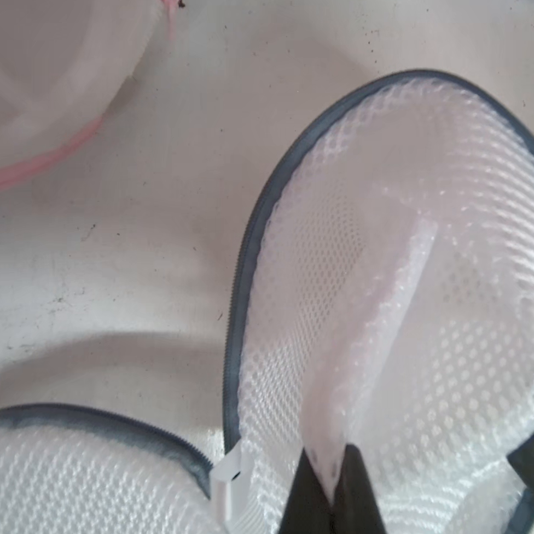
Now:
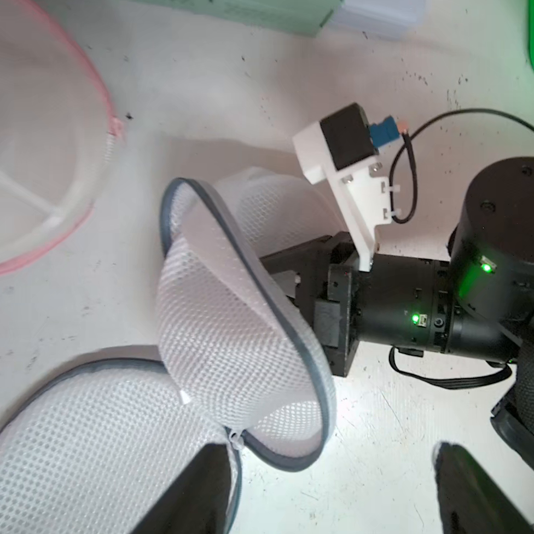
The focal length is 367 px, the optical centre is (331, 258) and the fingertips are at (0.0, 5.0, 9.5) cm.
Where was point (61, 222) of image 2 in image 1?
[40, 132]
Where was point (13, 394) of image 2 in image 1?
out of view
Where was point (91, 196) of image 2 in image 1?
[105, 100]
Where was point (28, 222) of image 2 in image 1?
out of view
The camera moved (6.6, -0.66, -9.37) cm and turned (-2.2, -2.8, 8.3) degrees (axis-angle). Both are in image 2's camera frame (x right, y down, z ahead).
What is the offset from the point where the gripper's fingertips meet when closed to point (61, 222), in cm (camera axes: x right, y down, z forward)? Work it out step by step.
Match in image 1: (40, 132)
Lens distortion: small
Corrected for the turn = (40, 132) rotated by (2.2, 2.8, -8.3) degrees = (50, 162)
Parallax in y = 162 - 222 = -60 px
Pixels from centre = 162 - 258 = -96 px
Depth = (focal length × move down - pixels from centre × move ahead) / parallax = (367 × (-0.66) - (-96) × (-9.37)) / (-60) = (-242.22 - 899.52) / (-60) = -1141.74 / (-60) = 19.0 cm
Right of the camera ≈ -14.0 cm
Down from the camera ≈ -1.7 cm
From the fingertips = (right, down, depth) - fingertips = (-14.0, -1.7, 19.0) - (0.0, 5.0, 9.5) = (-14.0, -6.7, 9.5) cm
Would the fingertips close on that exact spot? no
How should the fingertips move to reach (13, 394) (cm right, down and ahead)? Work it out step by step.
Match in image 1: out of view, so can't triangulate
Estimated depth ≈ 23.0 cm
Right of the camera ≈ -20.0 cm
Down from the camera ≈ 8.0 cm
From the fingertips = (right, down, depth) - fingertips = (-20.0, 8.0, 23.0) - (0.0, 5.0, 9.5) = (-20.0, 3.0, 13.5) cm
Would the fingertips close on that exact spot? no
